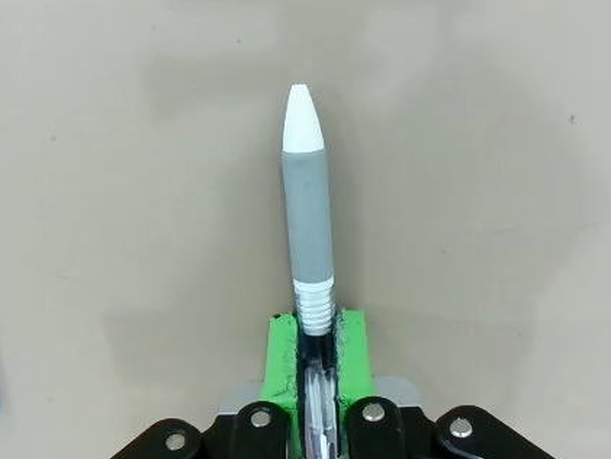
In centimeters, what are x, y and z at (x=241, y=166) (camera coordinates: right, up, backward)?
(-1.7, 1.7, -13.7)

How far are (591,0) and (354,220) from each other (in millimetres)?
92

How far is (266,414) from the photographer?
0.334 ft

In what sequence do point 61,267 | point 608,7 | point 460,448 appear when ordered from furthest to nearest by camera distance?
point 61,267 → point 608,7 → point 460,448

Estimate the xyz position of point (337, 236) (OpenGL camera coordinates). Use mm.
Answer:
(9, -2, -144)

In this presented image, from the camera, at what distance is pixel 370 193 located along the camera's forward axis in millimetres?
140

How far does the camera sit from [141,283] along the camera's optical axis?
0.149m

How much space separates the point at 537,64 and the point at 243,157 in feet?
0.274

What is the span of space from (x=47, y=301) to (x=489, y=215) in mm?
136

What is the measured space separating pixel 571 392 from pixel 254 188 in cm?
13.0

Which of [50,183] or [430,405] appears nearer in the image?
[50,183]

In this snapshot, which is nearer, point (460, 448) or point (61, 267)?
point (460, 448)

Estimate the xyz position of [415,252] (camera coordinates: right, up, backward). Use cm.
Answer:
(3.1, -0.6, -14.6)

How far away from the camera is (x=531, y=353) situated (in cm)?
15.8

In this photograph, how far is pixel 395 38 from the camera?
0.415 feet

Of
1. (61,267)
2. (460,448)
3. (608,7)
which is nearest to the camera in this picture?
(460,448)

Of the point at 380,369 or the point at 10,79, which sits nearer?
the point at 10,79

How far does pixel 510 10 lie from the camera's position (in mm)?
123

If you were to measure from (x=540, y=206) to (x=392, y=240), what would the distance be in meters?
0.045

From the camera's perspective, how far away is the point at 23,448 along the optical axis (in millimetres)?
173

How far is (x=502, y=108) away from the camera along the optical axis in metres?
0.132

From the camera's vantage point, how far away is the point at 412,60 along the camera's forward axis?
12.8cm
